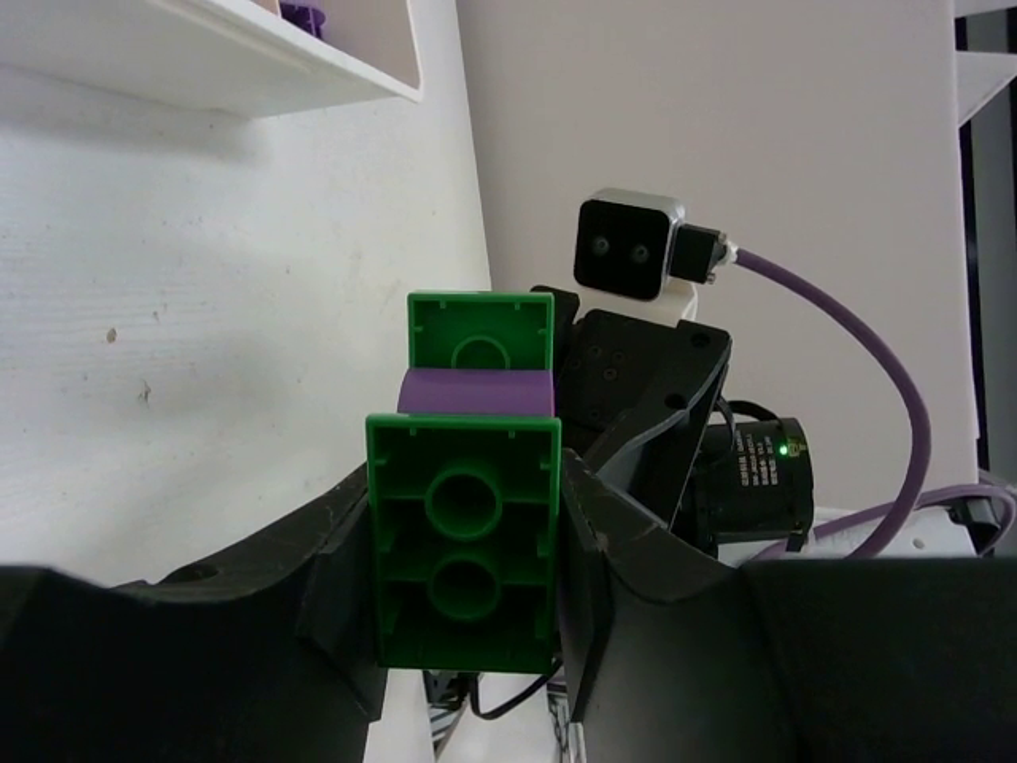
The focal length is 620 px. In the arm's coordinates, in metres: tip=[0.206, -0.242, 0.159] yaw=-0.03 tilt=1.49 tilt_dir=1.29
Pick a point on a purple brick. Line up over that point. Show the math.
Purple brick: at (433, 390)
Spot straight below the gripper: (3, 506)
Error right in the picture ≈ -0.032 m (measured in the arm's xy plane; from this camera angle, the point appears right of the landing spot)
Error up in the picture ≈ 0.004 m
Picture right, in the arm's axes = (cos(yaw), sin(yaw)) = (cos(-0.03), sin(-0.03)) = (1.000, -0.030)
Picture up, in the arm's axes = (-sin(yaw), cos(yaw)) = (0.030, 1.000)
Move = error right × picture right + error up × picture up = -0.032 × (1.000, -0.030) + 0.004 × (0.030, 1.000) = (-0.032, 0.005) m
Goal = tip + move = (0.206, -0.242) + (-0.032, 0.005) = (0.174, -0.237) m
Distance to move = √((-0.032)² + 0.005²) = 0.032 m
Lined up before moving (within 0.02 m)? 0.032 ≥ 0.02, so no
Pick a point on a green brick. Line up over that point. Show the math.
Green brick: at (464, 485)
Spot straight below the gripper: (3, 506)
Error right in the picture ≈ -0.033 m (measured in the arm's xy plane; from this camera angle, the point appears right of the landing spot)
Error up in the picture ≈ -0.016 m (measured in the arm's xy plane; from this camera angle, the point appears above the landing spot)
Picture right, in the arm's axes = (cos(yaw), sin(yaw)) = (cos(-0.03), sin(-0.03)) = (1.000, -0.030)
Picture up, in the arm's axes = (-sin(yaw), cos(yaw)) = (0.030, 1.000)
Move = error right × picture right + error up × picture up = -0.033 × (1.000, -0.030) + (-0.016) × (0.030, 1.000) = (-0.033, -0.015) m
Goal = tip + move = (0.206, -0.242) + (-0.033, -0.015) = (0.173, -0.257) m
Distance to move = √((-0.033)² + (-0.015)²) = 0.036 m
Lined up before moving (within 0.02 m)? 0.036 ≥ 0.02, so no
